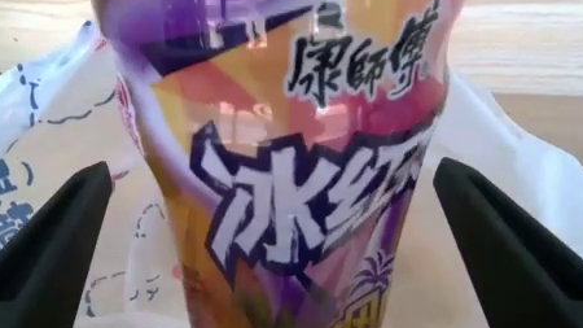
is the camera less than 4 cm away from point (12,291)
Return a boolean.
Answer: false
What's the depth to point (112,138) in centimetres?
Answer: 19.9
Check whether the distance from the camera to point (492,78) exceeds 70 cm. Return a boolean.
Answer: false
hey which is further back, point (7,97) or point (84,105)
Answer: point (84,105)
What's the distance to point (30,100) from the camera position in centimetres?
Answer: 15.9
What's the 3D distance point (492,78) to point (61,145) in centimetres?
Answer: 33.4
